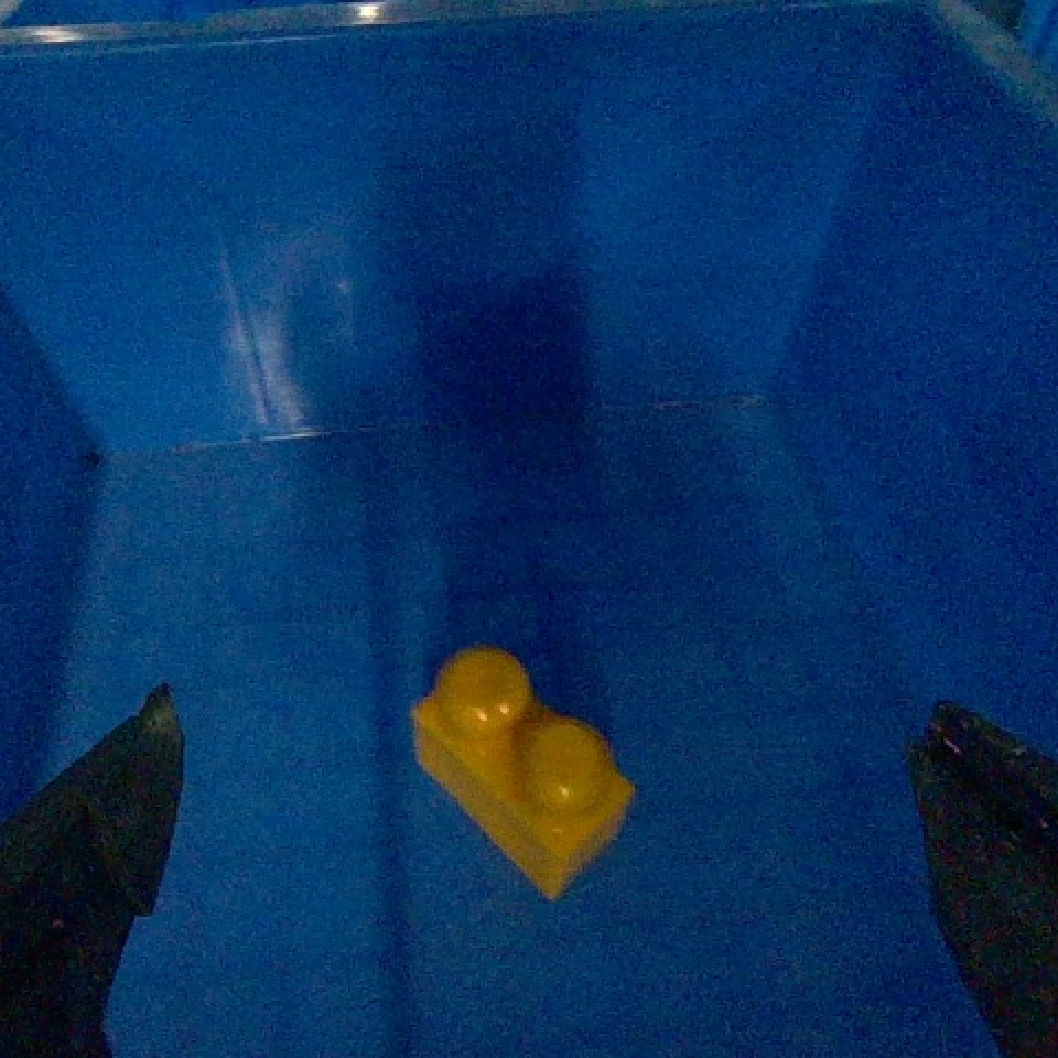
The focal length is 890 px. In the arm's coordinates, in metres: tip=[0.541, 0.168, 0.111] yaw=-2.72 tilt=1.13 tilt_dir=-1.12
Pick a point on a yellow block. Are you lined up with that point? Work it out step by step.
Yellow block: pixel (521, 763)
Spot straight below the gripper: (533, 987)
Gap right in the image ≈ 0.000 m
Gap up in the image ≈ 0.048 m
Image right, in the arm's axes = (cos(yaw), sin(yaw)) = (cos(-2.72), sin(-2.72)) = (-0.912, -0.409)
Image up, in the arm's axes = (-sin(yaw), cos(yaw)) = (0.409, -0.912)
Move = gap right × image right + gap up × image up = 0.000 × (-0.912, -0.409) + 0.048 × (0.409, -0.912) = (0.020, -0.044) m
Goal = tip + move = (0.541, 0.168) + (0.020, -0.044) = (0.561, 0.124) m
Distance to move = √(0.020² + (-0.044)²) = 0.048 m
Lined up (within 0.02 m)? 0.048 ≥ 0.02, so no
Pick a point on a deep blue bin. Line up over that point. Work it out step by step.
Deep blue bin: pixel (289, 265)
Spot straight below the gripper: (533, 987)
Gap right in the image ≈ -0.077 m
Gap up in the image ≈ 0.241 m
Image right, in the arm's axes = (cos(yaw), sin(yaw)) = (cos(-2.72), sin(-2.72)) = (-0.912, -0.409)
Image up, in the arm's axes = (-sin(yaw), cos(yaw)) = (0.409, -0.912)
Move = gap right × image right + gap up × image up = -0.077 × (-0.912, -0.409) + 0.241 × (0.409, -0.912) = (0.169, -0.188) m
Goal = tip + move = (0.541, 0.168) + (0.169, -0.188) = (0.710, -0.020) m
Distance to move = √(0.169² + (-0.188)²) = 0.253 m
Lined up already (within 0.02 m)? 0.253 ≥ 0.02, so no
